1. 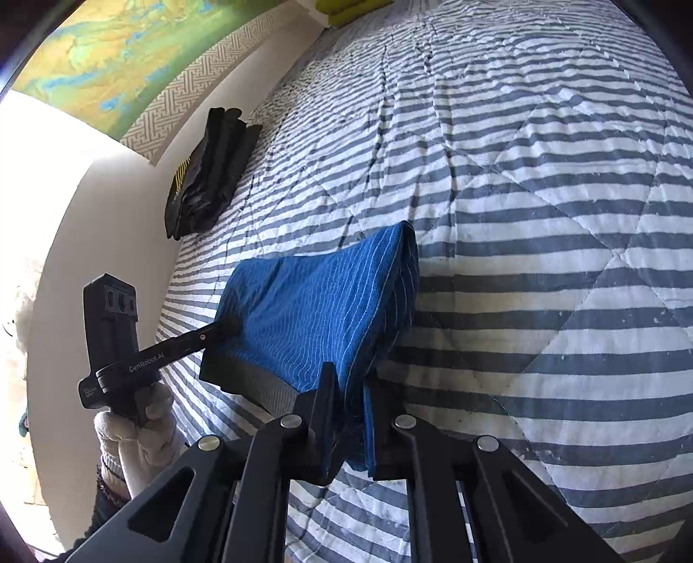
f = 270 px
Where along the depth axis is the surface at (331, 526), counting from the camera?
About 12.1 cm.
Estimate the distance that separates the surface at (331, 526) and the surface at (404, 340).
About 12.5 cm.
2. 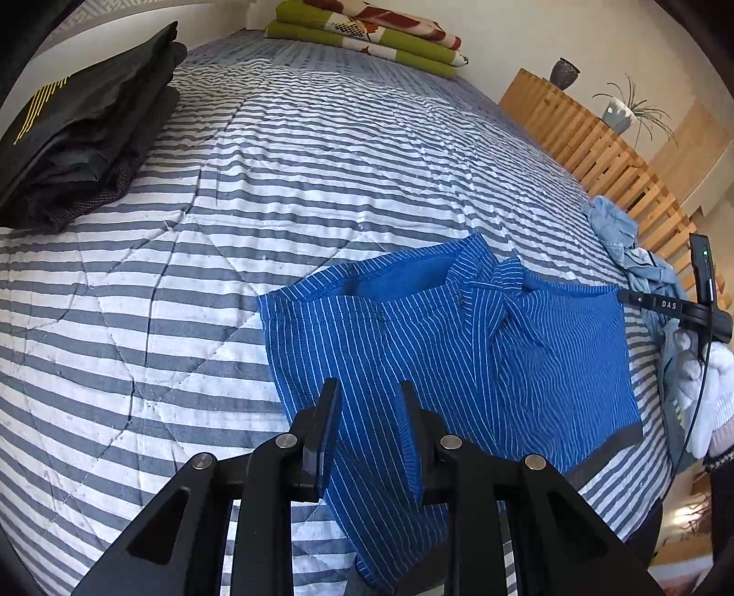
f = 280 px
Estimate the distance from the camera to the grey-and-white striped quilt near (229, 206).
About 20.6 cm.
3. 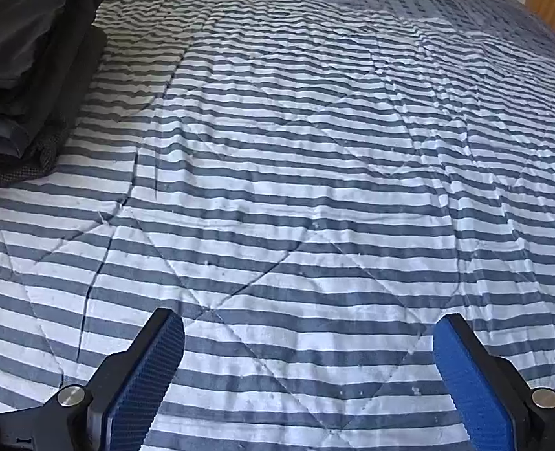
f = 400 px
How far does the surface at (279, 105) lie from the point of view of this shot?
About 40.7 cm.
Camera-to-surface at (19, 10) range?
About 29.8 cm.
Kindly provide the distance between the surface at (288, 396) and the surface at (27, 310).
About 18.3 cm.
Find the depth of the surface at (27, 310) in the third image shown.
About 23.2 cm.
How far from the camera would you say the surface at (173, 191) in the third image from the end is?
About 48.4 cm.
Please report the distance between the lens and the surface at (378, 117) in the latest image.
About 41.5 cm.
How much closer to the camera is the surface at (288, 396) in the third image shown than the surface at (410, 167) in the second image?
9.8 cm.
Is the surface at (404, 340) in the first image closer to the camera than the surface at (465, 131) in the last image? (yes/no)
Yes.
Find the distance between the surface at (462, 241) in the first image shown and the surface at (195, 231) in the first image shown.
About 49.8 cm.
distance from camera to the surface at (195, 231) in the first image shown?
About 45.9 cm.
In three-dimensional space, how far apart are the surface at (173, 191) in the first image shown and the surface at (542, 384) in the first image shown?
About 68.7 cm.
